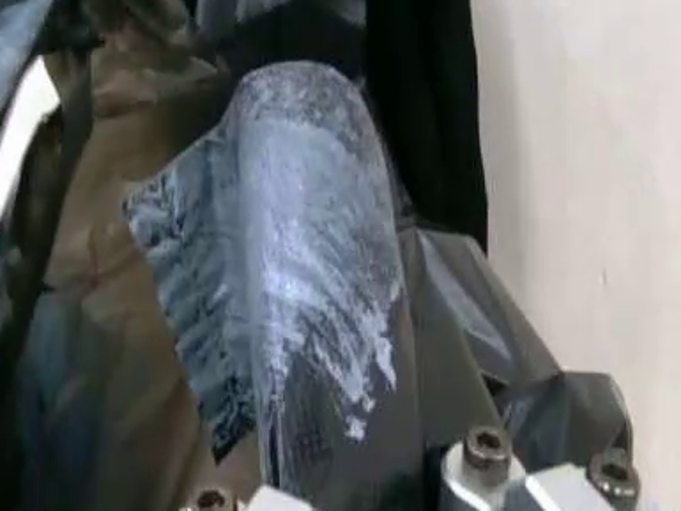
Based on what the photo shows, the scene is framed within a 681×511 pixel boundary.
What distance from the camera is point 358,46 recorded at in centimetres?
37.4

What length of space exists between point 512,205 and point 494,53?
0.278 feet

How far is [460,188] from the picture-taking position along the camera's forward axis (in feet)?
1.29

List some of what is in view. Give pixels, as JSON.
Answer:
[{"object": "bag", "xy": [290, 283]}]

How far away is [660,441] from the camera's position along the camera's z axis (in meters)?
0.46

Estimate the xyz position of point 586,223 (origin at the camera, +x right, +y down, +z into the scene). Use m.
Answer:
(0.168, -0.016, 0.412)

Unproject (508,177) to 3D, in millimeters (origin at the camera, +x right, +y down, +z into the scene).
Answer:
(118, -41, 424)

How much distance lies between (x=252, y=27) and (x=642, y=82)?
0.24m

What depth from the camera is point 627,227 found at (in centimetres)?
40.1

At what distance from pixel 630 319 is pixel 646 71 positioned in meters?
0.14

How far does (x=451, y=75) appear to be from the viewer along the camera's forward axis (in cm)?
36.6

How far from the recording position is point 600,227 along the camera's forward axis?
408mm

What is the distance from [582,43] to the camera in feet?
1.21

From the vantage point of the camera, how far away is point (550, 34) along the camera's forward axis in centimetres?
37.4

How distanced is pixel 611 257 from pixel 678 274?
0.135 ft
